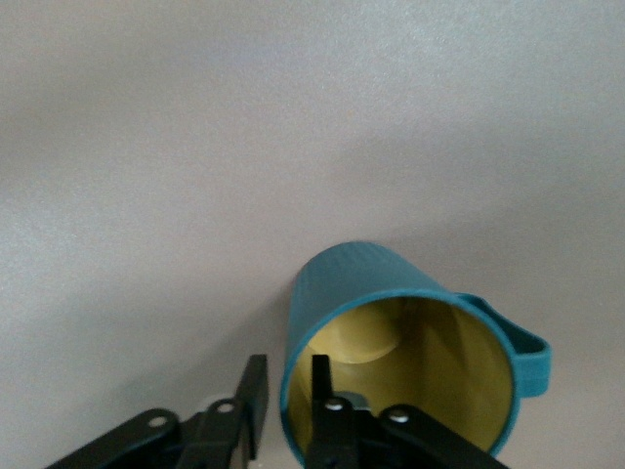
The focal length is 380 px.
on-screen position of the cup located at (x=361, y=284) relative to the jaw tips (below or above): above
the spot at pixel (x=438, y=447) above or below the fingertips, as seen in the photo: below
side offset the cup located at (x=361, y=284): right: 2.8cm
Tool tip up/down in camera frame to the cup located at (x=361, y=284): up
